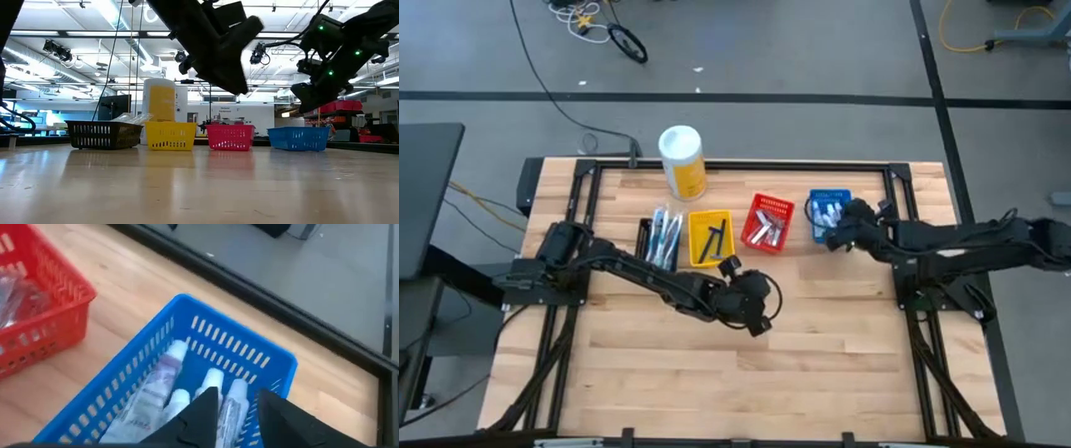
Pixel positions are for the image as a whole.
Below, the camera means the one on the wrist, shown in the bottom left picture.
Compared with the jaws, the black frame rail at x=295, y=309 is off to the right.
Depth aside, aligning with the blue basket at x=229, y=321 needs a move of 0.4 cm left and 1.4 cm up.
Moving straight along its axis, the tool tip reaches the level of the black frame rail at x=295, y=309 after 20.7 cm.
